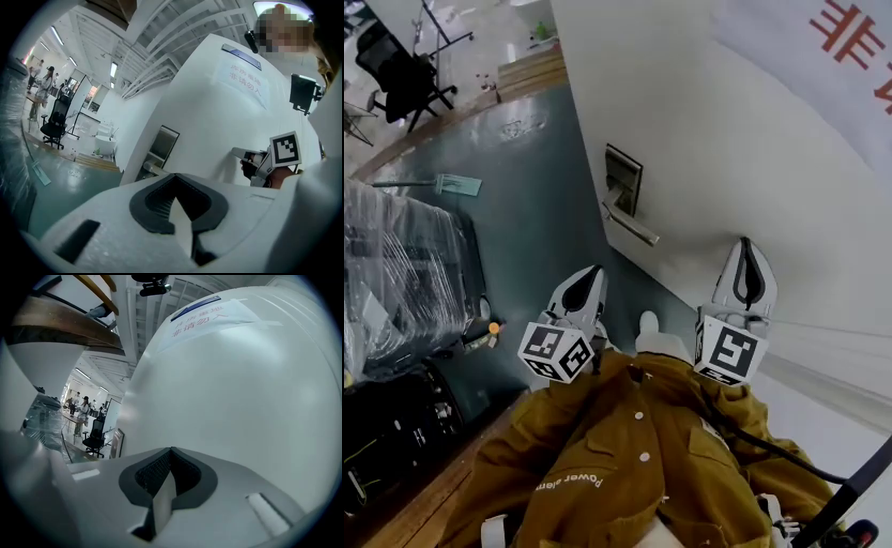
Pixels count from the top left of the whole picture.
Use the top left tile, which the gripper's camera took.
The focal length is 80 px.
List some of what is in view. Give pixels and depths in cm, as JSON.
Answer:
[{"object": "plate", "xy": [161, 144], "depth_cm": 26.8}]

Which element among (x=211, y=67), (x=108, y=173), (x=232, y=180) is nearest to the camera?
(x=232, y=180)

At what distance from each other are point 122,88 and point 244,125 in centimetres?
512.5

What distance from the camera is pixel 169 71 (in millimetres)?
1431

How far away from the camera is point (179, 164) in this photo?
260 millimetres

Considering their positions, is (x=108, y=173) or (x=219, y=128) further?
(x=108, y=173)

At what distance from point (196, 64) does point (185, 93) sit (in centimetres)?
18.8

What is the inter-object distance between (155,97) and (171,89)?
1805mm

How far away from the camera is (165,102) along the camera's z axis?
11.53 inches

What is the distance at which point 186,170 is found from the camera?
255mm

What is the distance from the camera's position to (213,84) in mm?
280

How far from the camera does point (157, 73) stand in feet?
5.032

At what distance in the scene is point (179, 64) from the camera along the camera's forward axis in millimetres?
1161

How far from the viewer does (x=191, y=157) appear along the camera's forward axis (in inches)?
10.18

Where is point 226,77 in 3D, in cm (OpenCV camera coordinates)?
(24.3, -26.3, 27.5)

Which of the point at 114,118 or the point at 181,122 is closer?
the point at 181,122

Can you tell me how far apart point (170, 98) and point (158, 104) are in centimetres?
5.2

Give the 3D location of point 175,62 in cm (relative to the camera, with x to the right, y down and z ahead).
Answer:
(5.6, -125.3, 108.2)
